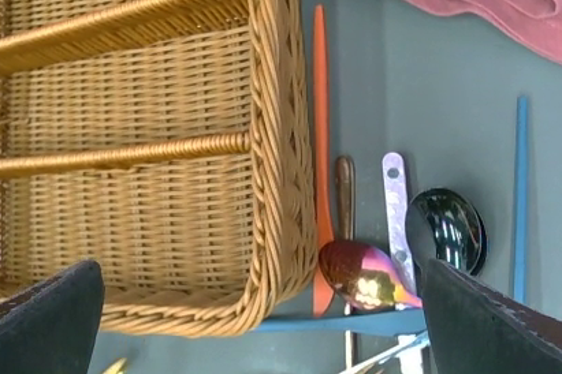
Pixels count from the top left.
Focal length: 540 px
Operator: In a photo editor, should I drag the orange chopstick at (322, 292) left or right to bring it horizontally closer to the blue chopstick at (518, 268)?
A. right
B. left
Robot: A.
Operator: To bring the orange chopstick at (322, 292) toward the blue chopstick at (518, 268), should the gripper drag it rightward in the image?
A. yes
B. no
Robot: A.
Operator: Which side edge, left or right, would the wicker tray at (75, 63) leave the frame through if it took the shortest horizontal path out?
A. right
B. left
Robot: B.
